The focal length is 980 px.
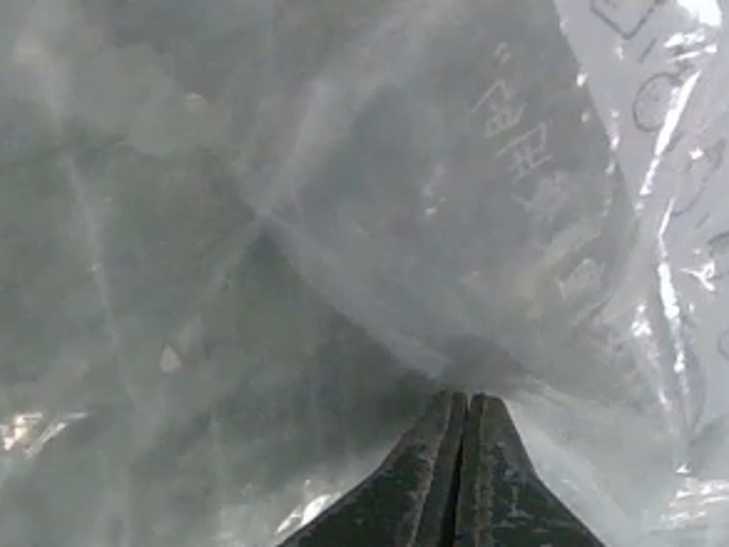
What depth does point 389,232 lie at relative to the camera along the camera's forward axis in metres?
0.14

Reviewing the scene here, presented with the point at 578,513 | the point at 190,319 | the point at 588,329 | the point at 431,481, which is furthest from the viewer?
the point at 578,513

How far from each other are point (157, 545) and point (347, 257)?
0.164 feet

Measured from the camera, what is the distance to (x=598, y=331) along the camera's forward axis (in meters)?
0.16

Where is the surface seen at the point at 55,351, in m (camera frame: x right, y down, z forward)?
(-0.038, 0.010, 0.128)

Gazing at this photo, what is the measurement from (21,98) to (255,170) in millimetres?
28

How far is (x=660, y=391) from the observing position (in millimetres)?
171

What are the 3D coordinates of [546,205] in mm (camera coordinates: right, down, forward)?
(27, -10, 144)

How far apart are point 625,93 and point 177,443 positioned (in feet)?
0.27

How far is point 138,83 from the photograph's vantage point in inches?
4.68

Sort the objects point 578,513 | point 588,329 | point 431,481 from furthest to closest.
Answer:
point 578,513, point 588,329, point 431,481

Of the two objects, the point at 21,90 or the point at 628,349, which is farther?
the point at 628,349

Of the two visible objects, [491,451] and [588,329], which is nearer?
[491,451]

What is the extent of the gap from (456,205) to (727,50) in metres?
0.05

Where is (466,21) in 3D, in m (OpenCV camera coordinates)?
(0.014, -0.033, 0.128)

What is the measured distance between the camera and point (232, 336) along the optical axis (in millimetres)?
135

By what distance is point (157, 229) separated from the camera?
12.6 centimetres

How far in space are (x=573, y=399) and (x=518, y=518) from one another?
7.5cm

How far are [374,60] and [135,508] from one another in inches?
2.75

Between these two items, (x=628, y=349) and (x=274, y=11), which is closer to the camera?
(x=274, y=11)

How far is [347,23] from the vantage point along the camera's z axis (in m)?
0.12

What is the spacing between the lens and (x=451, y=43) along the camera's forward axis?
5.07 inches

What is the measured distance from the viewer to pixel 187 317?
13.2cm
